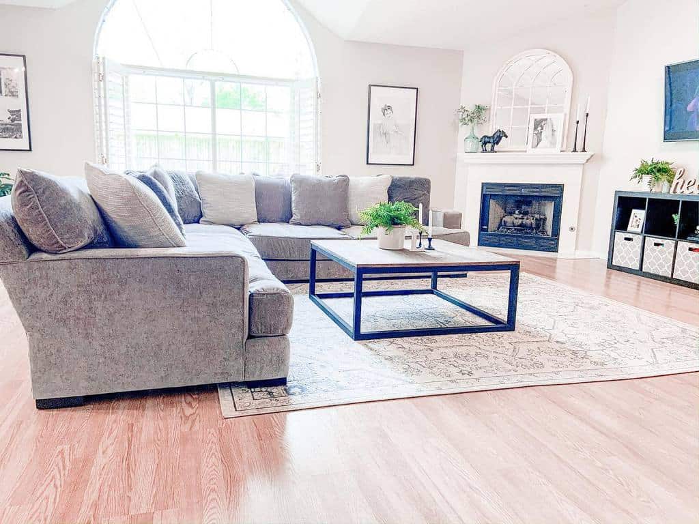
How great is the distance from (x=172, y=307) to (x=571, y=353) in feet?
6.39

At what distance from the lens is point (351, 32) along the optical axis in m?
6.01

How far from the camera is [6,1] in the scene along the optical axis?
5.11m

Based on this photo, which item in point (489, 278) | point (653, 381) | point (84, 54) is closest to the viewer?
point (653, 381)

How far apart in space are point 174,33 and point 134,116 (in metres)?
1.06

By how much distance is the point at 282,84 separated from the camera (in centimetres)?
630

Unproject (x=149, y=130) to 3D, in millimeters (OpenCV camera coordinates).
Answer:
(-2262, -1484, 5949)

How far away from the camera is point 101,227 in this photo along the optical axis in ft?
6.60

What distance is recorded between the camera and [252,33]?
6227 millimetres

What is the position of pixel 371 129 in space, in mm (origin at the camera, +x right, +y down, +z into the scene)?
(274, -1629, 6500)

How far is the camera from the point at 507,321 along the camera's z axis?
9.99 feet

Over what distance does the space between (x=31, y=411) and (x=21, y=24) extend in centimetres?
487

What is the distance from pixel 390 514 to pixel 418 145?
227 inches

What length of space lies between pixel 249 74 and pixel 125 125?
1549 mm

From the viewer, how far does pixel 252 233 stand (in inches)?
157

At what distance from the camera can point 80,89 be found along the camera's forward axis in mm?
5465

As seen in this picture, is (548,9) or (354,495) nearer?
(354,495)

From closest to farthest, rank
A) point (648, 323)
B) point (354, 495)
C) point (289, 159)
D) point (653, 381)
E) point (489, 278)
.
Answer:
point (354, 495) → point (653, 381) → point (648, 323) → point (489, 278) → point (289, 159)

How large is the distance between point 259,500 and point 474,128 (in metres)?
5.91

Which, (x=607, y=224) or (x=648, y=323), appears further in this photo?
(x=607, y=224)

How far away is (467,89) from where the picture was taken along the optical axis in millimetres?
6641

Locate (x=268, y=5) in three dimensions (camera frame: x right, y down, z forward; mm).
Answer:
(-948, -3004, 6176)

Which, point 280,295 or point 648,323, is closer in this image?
point 280,295
